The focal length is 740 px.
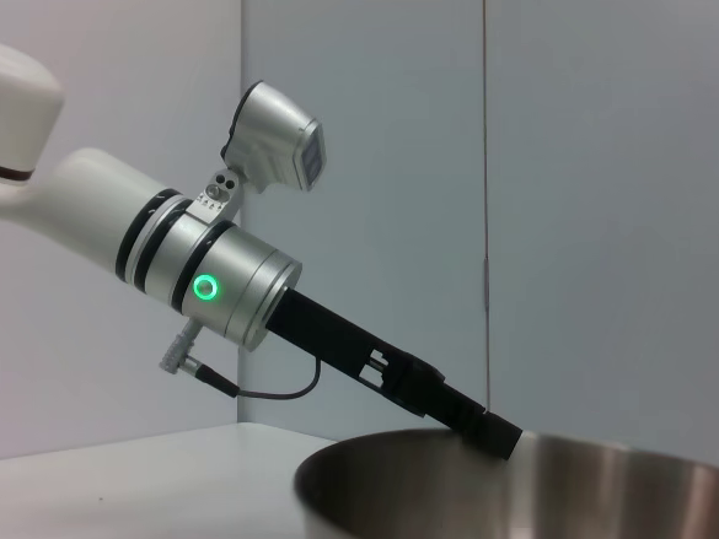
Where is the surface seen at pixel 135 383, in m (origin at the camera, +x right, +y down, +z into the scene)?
(-0.256, 0.131, 0.860)

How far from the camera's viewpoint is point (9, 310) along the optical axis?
0.763 metres

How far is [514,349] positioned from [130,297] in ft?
1.459

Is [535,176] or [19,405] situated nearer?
[535,176]

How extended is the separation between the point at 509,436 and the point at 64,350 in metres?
0.556

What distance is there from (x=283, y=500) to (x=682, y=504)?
33.8cm

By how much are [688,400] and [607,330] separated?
80mm

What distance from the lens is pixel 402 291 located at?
761mm

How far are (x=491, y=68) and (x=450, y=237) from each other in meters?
0.161

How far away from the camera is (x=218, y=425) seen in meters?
0.934

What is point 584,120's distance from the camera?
2.016 feet

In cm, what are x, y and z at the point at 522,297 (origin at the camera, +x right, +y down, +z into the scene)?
(14.4, 2.5, 65.5)

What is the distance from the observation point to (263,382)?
93.4 centimetres

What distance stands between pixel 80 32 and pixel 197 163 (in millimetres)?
192

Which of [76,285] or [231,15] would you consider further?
[231,15]

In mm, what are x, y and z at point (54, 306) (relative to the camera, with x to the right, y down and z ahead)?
(-320, 39, 794)

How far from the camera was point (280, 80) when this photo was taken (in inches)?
36.04

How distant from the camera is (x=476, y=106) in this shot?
0.696 meters

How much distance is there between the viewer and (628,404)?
584mm

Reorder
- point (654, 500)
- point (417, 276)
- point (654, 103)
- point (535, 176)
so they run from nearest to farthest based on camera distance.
point (654, 500), point (654, 103), point (535, 176), point (417, 276)

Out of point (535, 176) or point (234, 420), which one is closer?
point (535, 176)

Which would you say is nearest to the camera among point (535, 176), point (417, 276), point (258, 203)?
point (535, 176)

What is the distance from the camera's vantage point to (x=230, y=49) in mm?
961
